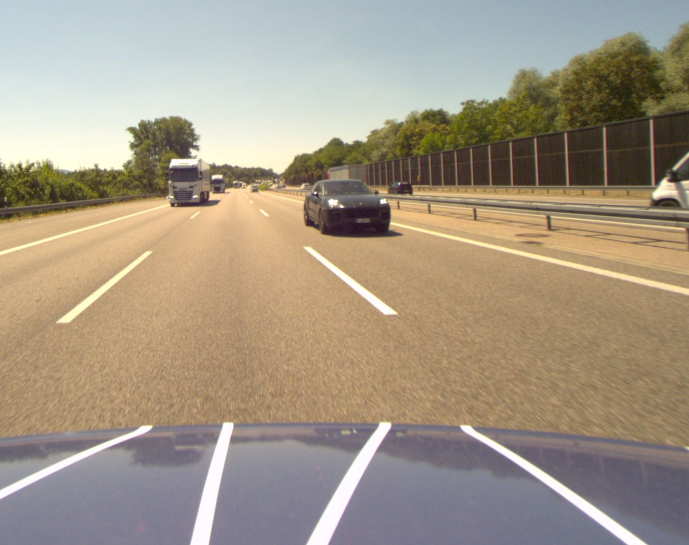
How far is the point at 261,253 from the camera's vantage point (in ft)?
36.8

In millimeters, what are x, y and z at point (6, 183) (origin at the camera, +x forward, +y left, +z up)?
(26640, 22878, 5684)

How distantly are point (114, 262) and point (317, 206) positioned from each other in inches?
338

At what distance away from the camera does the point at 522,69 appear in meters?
69.7

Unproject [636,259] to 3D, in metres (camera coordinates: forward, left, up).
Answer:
(10.61, -5.30, 0.39)

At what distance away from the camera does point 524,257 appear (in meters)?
10.9

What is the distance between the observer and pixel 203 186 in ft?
125

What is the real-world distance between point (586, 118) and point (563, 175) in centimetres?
622

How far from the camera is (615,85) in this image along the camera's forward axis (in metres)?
40.2

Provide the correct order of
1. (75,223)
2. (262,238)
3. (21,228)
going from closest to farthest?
(262,238)
(21,228)
(75,223)

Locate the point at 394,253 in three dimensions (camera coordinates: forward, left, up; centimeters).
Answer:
(1121, -97, 49)

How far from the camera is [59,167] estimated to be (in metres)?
38.3

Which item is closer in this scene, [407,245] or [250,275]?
[250,275]

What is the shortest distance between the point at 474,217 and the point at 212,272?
13850mm

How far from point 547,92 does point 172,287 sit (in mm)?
72070

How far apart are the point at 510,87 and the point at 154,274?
72.5 metres

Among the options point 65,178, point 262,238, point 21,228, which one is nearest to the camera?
point 262,238

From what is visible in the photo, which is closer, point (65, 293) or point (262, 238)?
point (65, 293)

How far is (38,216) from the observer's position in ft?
82.1

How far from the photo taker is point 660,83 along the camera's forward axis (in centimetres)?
4020

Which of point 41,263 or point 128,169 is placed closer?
point 41,263

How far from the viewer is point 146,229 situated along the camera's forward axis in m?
17.0

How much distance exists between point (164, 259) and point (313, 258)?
3.42m
